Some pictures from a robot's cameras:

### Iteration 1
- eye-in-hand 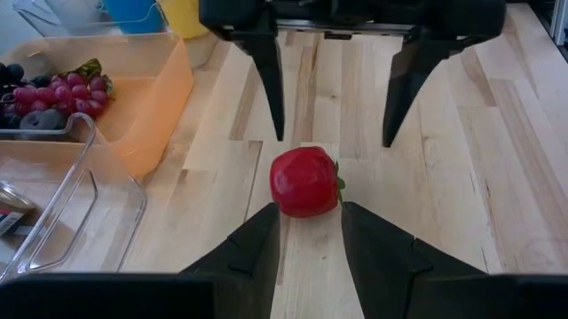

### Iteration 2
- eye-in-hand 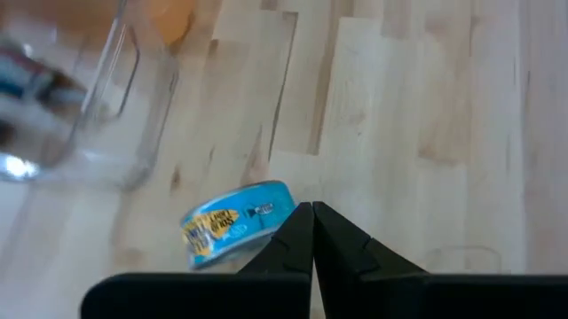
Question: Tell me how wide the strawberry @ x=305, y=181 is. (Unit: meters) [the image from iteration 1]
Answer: Roughly 0.059 m.

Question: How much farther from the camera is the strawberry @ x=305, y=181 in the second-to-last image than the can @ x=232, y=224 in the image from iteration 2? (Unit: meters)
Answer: 0.060 m.

